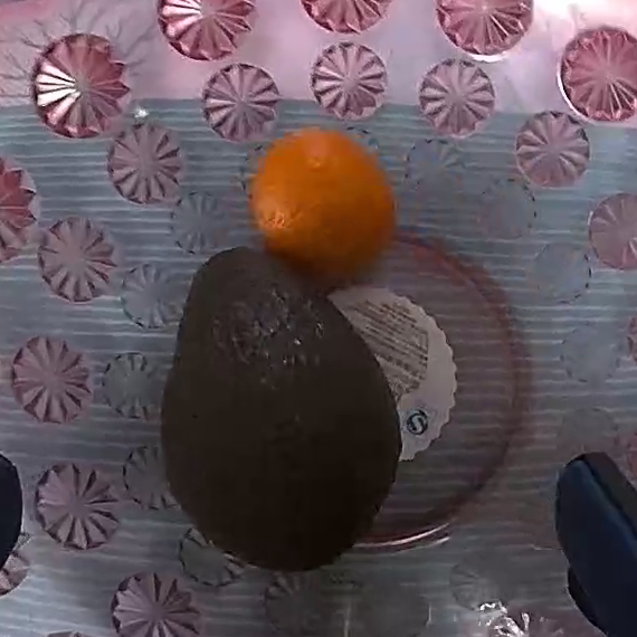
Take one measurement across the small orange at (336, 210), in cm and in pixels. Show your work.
Actual span ~ 4.2 cm
Endpoints: (257, 161), (389, 244)
Span in pixels = sqrt((389 - 257)**2 + (244 - 161)**2) = 156 px
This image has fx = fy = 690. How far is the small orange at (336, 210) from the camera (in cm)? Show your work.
Distance = focal length * actual span / span in pixels = 690 * 4.2 / 156 = 18.6 cm
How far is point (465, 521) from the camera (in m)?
0.182
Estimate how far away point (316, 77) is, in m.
0.204
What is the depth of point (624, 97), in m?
0.185
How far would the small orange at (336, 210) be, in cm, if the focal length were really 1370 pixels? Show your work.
Distance = focal length * actual span / span in pixels = 1370 * 4.2 / 156 = 36.9 cm
